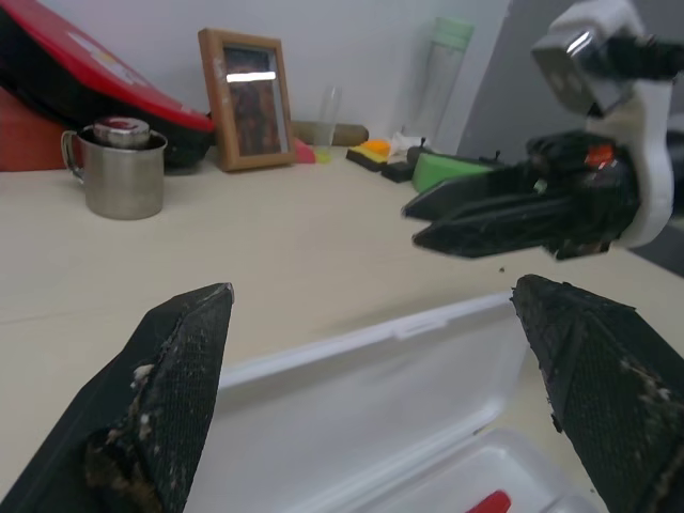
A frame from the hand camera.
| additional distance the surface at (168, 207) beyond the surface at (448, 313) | 267 millimeters |
